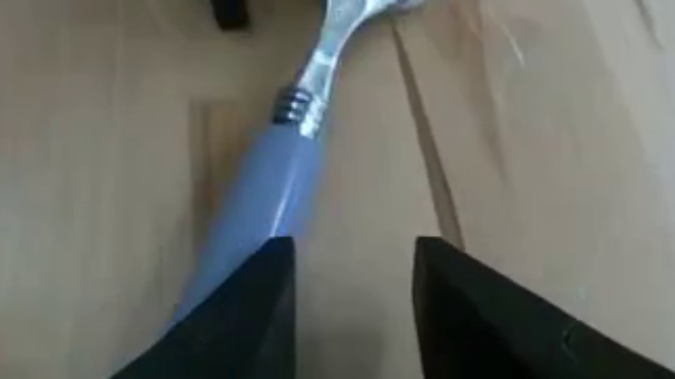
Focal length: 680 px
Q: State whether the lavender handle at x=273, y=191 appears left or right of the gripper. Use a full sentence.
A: With the gripper as reference, the lavender handle at x=273, y=191 sits to the left.
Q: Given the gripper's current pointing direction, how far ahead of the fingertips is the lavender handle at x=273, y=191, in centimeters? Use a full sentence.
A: The axial distance from the jaws to the lavender handle at x=273, y=191 is 1.0 cm.
